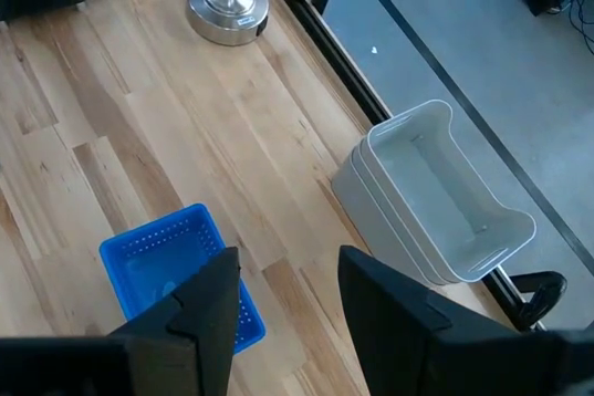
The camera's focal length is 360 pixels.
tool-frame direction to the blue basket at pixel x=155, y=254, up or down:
down
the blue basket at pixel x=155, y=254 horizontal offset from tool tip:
13.2 centimeters to the left
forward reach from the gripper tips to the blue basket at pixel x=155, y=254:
27.7 centimeters
